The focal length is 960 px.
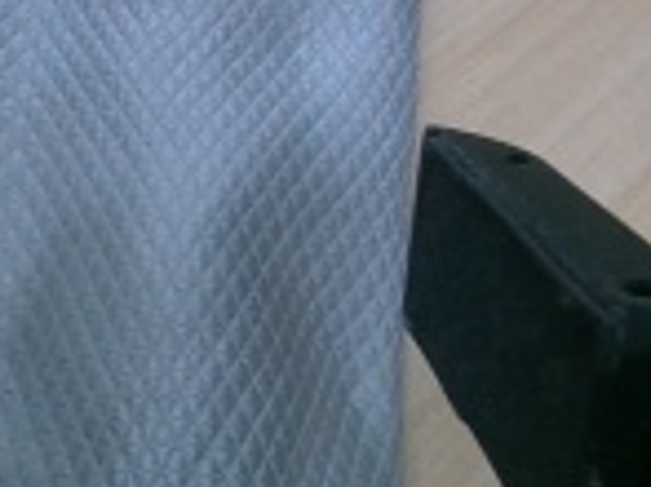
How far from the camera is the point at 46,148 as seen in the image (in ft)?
0.43

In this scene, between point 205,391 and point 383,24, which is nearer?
point 205,391

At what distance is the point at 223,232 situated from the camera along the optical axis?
13.1cm

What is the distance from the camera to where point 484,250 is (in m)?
0.09

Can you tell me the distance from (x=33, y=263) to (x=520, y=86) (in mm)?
88

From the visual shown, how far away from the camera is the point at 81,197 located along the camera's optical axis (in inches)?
5.08

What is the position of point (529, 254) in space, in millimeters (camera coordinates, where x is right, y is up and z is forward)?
(16, -1, 84)

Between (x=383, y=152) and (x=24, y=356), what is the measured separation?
0.198 ft

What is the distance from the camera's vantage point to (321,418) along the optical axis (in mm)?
128

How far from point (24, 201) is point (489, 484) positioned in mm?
74

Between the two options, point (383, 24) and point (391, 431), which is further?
point (383, 24)

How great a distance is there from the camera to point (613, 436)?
78 mm

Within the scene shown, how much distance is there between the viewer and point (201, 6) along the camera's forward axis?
142mm

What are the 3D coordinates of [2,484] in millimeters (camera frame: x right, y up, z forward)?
(-40, -30, 116)

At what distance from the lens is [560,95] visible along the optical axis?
172 mm

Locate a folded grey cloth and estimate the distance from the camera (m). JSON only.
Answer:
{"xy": [179, 161], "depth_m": 0.132}

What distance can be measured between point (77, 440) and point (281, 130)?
0.171ft
